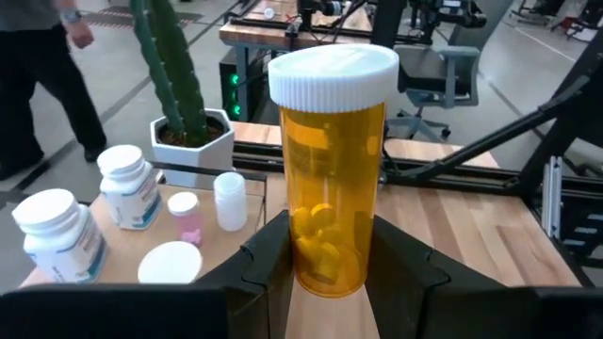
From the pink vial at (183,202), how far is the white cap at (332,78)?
26.6 centimeters
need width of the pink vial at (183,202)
2.3 centimeters
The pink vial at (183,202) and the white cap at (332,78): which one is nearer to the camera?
The white cap
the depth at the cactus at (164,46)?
42.1 centimeters
